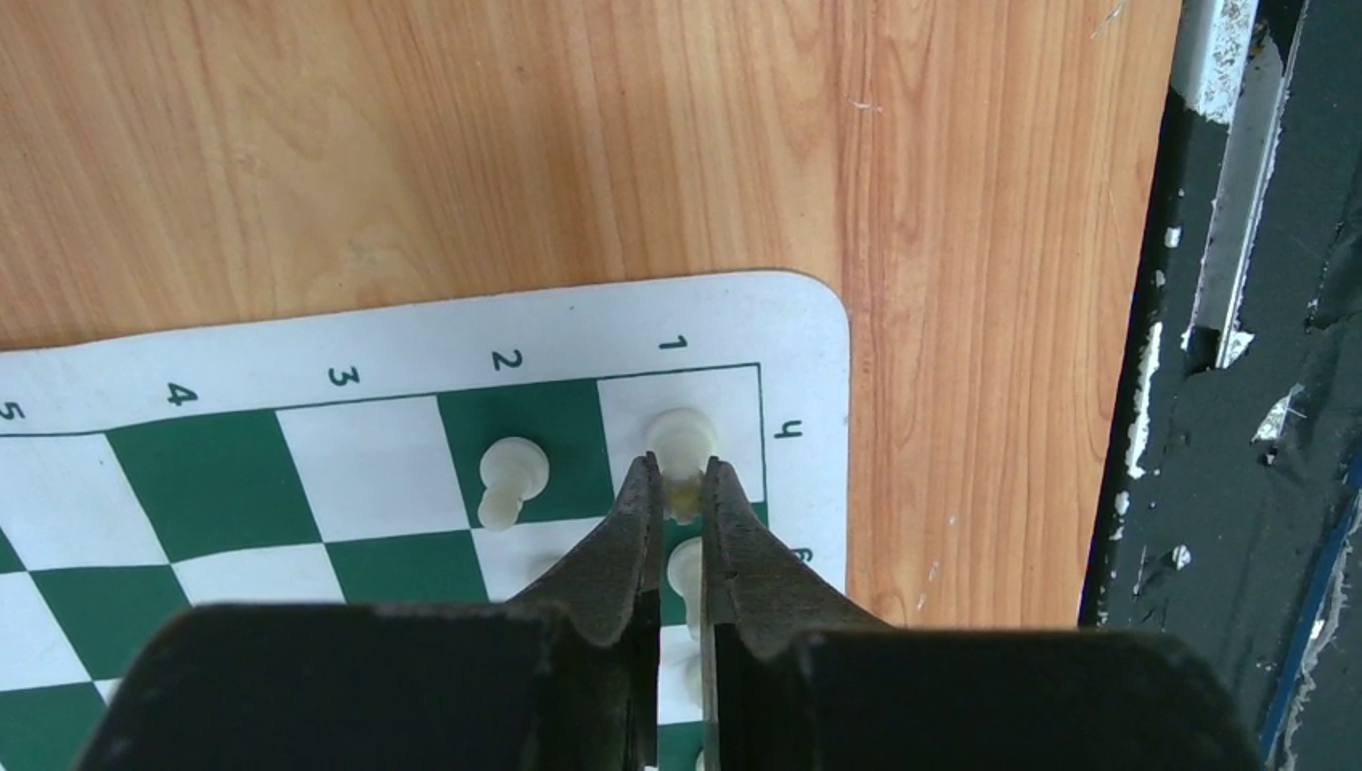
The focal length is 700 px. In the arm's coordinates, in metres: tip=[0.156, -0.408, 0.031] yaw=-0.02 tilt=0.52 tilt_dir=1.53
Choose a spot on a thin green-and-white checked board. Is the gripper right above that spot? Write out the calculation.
Thin green-and-white checked board: at (238, 461)
Spot straight below the gripper: (686, 442)
Offset right in the picture ≈ -0.106 m
Offset up in the picture ≈ -0.005 m
Picture right, in the arm's axes = (cos(yaw), sin(yaw)) = (cos(-0.02), sin(-0.02)) = (1.000, -0.020)
Picture up, in the arm's axes = (-sin(yaw), cos(yaw)) = (0.020, 1.000)
Move = offset right * picture right + offset up * picture up = -0.106 * (1.000, -0.020) + (-0.005) * (0.020, 1.000) = (-0.106, -0.003) m
New position = tip + move = (0.156, -0.408) + (-0.106, -0.003) = (0.050, -0.411) m
Length of the move = sqrt((-0.106)^2 + (-0.003)^2) = 0.106 m
Lined up (within 0.02 m)? 0.106 >= 0.02, so no
